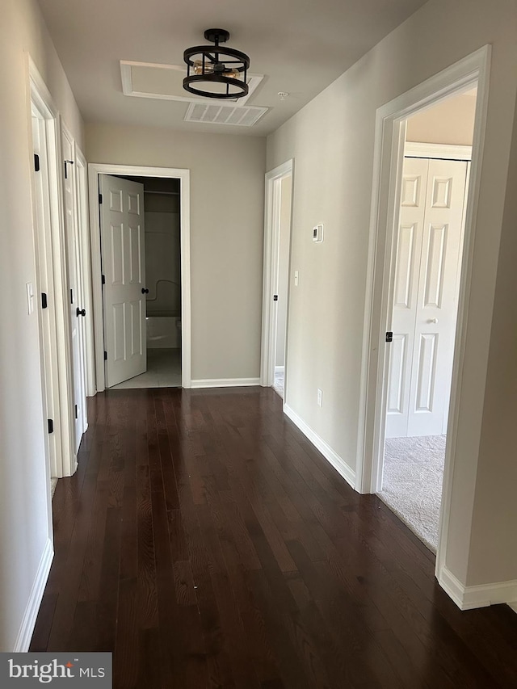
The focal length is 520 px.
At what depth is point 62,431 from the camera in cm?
306

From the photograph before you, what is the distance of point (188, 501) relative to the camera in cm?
287

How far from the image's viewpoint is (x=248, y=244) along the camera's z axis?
5.12 metres

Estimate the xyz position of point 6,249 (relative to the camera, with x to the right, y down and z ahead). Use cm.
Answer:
(-82, -31, 168)

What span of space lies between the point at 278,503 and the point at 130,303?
320cm

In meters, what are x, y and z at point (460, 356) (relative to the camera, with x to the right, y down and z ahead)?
(0.80, 0.05, 2.04)

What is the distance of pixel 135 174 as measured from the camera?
474cm

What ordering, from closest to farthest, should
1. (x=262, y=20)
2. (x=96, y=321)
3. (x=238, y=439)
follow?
(x=262, y=20), (x=238, y=439), (x=96, y=321)

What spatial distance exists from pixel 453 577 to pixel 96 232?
4026 millimetres

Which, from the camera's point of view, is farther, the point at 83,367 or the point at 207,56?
the point at 83,367

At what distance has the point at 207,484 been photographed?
308cm

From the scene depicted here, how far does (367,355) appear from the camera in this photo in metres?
2.91

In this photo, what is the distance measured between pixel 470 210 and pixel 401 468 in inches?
76.1

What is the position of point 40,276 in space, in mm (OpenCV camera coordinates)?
(-1143, -356, 2705)

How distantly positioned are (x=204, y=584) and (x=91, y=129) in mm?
4001

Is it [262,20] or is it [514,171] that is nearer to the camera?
[514,171]

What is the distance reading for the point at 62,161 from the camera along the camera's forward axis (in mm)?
3035

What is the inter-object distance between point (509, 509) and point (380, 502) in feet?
3.21

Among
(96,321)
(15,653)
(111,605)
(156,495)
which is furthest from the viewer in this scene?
(96,321)

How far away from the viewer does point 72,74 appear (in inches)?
128

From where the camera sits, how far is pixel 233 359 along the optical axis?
5289 millimetres

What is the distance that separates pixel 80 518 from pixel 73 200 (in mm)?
2230

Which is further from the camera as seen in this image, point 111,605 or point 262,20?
point 262,20
